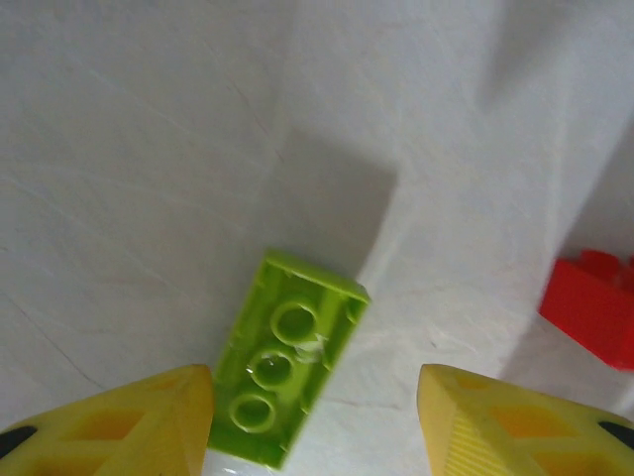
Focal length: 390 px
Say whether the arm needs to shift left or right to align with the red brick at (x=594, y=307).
right
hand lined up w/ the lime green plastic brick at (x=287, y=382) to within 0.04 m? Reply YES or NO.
YES
